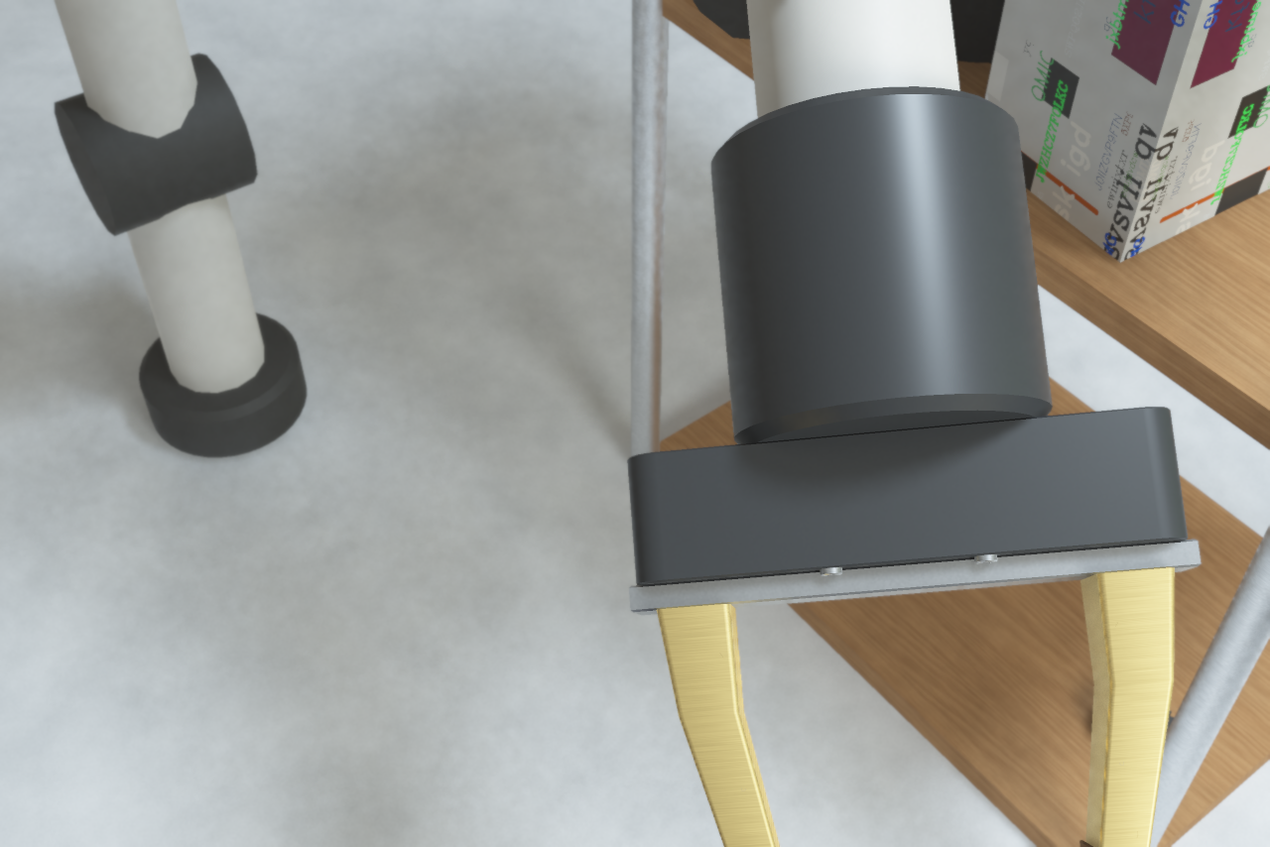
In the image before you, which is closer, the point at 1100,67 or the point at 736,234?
the point at 736,234

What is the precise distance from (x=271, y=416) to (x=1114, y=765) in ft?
1.84

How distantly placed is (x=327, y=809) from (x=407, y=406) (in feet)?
0.79

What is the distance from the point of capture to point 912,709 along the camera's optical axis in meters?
0.70

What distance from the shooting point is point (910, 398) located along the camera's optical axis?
323 mm

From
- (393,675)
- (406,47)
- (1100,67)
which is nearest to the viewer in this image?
(1100,67)

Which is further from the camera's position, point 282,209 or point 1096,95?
point 282,209

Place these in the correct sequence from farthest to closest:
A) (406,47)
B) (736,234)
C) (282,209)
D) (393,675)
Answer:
(406,47)
(282,209)
(393,675)
(736,234)

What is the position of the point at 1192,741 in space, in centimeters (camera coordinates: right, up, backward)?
(19.2, -11.0, -53.3)

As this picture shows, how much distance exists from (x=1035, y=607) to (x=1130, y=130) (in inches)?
12.97

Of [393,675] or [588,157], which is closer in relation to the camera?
[393,675]

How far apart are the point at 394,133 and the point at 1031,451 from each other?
726mm

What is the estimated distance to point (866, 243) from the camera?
329 millimetres

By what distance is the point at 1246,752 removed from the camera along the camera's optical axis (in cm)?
68.1

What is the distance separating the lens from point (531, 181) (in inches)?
38.00

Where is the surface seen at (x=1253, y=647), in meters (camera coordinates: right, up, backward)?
(0.196, -0.071, -0.489)

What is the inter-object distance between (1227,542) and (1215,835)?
15.6 centimetres

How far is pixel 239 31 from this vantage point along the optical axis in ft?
3.52

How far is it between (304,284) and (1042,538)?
0.64m

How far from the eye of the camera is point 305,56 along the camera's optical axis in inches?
41.50

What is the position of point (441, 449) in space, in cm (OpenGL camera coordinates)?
(-10.2, -1.4, -81.6)

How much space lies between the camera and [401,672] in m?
0.72

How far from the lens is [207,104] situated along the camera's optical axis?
0.69 meters
